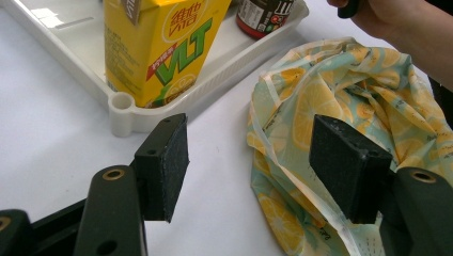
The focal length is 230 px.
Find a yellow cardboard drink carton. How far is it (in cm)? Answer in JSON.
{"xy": [160, 31], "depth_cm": 12.1}
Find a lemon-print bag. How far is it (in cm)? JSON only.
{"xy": [343, 80], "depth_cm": 28.7}
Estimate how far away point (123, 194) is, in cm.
6.1
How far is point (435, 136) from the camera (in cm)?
25.6
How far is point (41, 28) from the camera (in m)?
0.160
